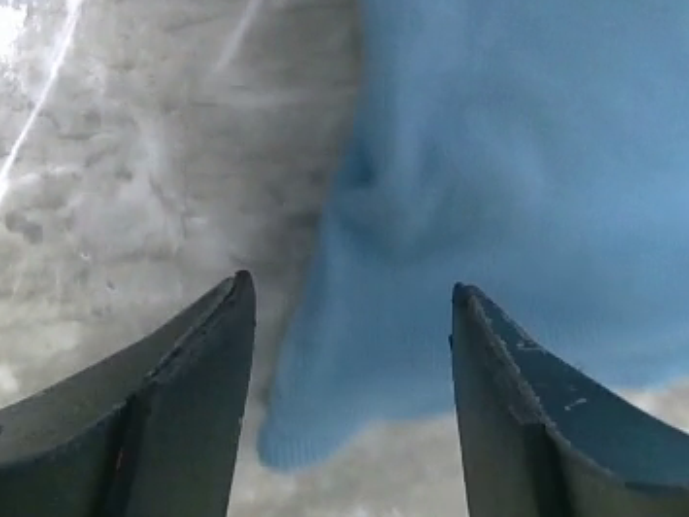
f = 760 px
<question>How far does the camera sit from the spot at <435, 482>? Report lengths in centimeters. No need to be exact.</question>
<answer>~24 centimeters</answer>
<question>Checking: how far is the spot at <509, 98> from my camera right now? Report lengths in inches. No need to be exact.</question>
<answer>~7 inches</answer>
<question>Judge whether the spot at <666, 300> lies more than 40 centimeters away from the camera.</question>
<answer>Nope</answer>
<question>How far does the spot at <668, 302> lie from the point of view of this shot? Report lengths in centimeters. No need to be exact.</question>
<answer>~22 centimeters</answer>
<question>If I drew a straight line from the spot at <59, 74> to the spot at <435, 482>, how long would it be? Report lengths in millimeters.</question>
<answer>~162 millimeters</answer>
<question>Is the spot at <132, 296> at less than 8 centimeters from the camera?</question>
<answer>Nope</answer>
